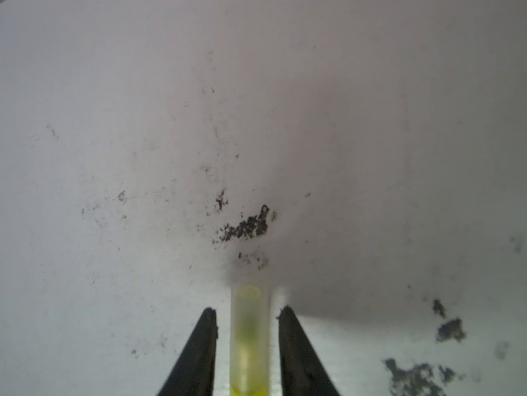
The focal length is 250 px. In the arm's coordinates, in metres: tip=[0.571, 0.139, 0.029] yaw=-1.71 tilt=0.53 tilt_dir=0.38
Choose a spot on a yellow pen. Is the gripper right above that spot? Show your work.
Yellow pen: at (249, 344)
Spot straight below the gripper: (250, 315)
Error right in the image ≈ 0.000 m
Error up in the image ≈ -0.010 m
Image right, in the arm's axes = (cos(yaw), sin(yaw)) = (cos(-1.71), sin(-1.71)) = (-0.139, -0.990)
Image up, in the arm's axes = (-sin(yaw), cos(yaw)) = (0.990, -0.139)
Move = error right · image right + error up · image up = 0.000 · (-0.139, -0.990) + (-0.010) · (0.990, -0.139) = (-0.010, 0.001) m
Goal = tip + move = (0.571, 0.139) + (-0.010, 0.001) = (0.561, 0.140) m
Length of the move = √((-0.010)² + 0.001²) = 0.010 m
Lined up (within 0.02 m)? 0.010 < 0.02, so yes
